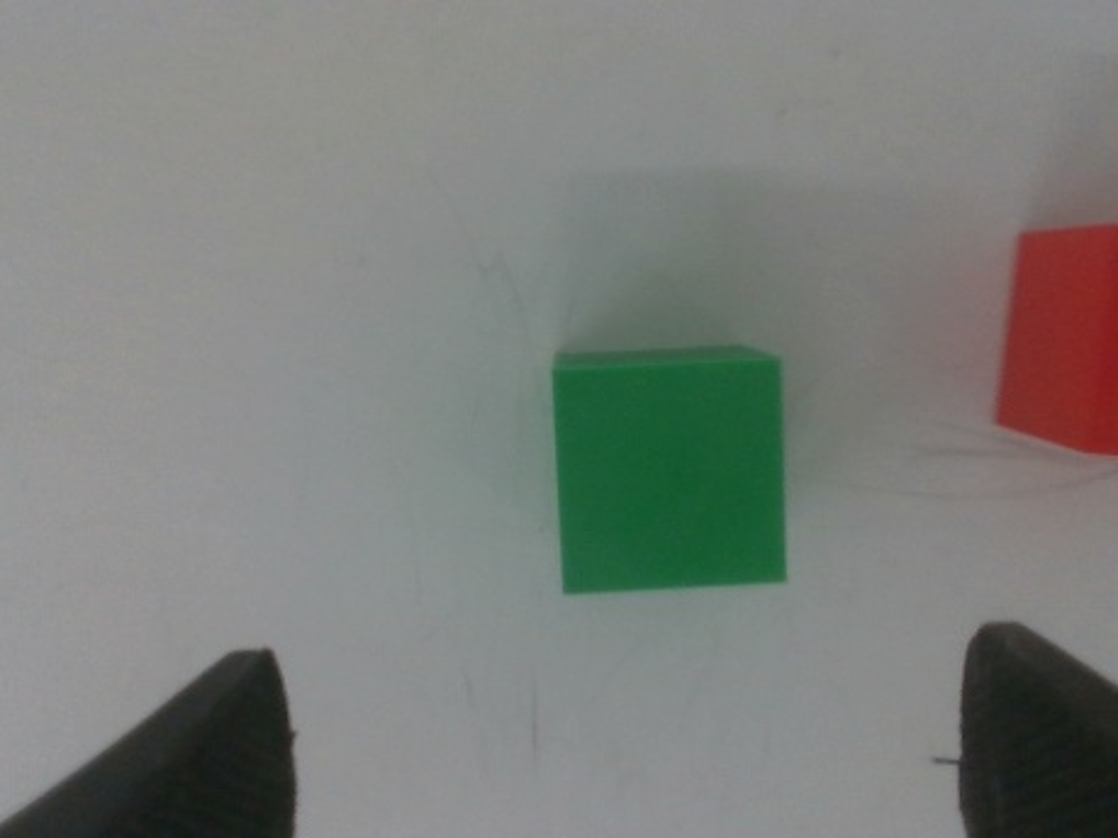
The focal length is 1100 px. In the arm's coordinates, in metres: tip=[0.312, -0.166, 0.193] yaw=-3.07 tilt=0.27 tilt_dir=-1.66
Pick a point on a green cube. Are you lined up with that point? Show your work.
Green cube: pixel (666, 412)
Where the gripper would land: (608, 517)
Gap right in the picture: about 0.013 m
Gap up in the picture: about 0.021 m
Picture right, in the arm's axes = (cos(yaw), sin(yaw)) = (cos(-3.07), sin(-3.07)) = (-0.997, -0.072)
Picture up, in the arm's axes = (-sin(yaw), cos(yaw)) = (0.072, -0.997)
Move = gap right * picture right + gap up * picture up = 0.013 * (-0.997, -0.072) + 0.021 * (0.072, -0.997) = (-0.011, -0.022) m
Goal = tip + move = (0.312, -0.166) + (-0.011, -0.022) = (0.301, -0.188) m
Distance to move = sqrt((-0.011)^2 + (-0.022)^2) = 0.025 m
Lined up (within 0.02 m)? 0.025 >= 0.02, so no
